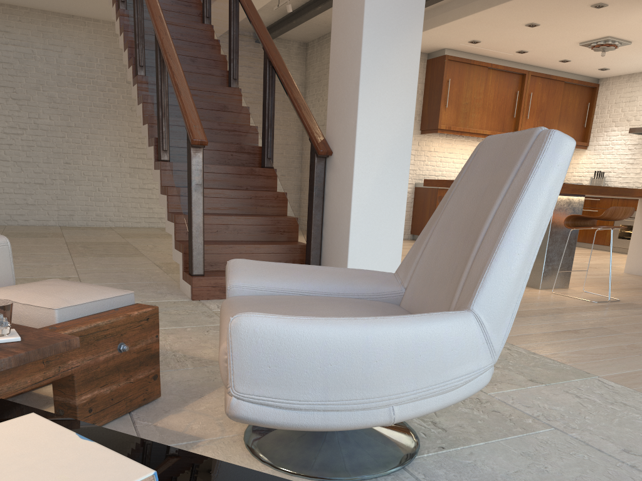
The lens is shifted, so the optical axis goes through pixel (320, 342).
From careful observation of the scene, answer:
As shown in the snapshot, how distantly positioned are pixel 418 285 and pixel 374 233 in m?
2.04

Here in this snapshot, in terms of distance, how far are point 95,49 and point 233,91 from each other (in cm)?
371

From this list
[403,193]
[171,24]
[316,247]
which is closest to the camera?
[403,193]

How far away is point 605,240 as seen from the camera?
8.91 metres

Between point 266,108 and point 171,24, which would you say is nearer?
point 266,108

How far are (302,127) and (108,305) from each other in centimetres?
278

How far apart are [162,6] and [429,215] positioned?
4.64 metres

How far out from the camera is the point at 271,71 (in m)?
4.58

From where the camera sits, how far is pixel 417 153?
8.75 m

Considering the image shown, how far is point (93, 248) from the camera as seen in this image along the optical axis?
5.97m

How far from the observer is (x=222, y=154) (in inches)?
188

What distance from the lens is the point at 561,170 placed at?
1470 mm

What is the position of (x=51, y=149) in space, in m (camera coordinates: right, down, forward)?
(-3.86, -2.77, 7.84)

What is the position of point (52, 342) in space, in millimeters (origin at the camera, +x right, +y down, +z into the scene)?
(-692, 0, 1408)

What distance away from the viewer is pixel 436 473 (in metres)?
1.64

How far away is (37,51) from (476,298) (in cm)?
833

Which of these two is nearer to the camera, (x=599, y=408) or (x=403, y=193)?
(x=599, y=408)

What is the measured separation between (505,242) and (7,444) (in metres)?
1.22

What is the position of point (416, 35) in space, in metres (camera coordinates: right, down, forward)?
(0.62, -2.00, 3.57)

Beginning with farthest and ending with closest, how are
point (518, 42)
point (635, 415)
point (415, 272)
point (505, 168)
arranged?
point (518, 42)
point (635, 415)
point (415, 272)
point (505, 168)

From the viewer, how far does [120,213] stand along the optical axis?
848cm

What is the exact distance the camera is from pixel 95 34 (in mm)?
7700
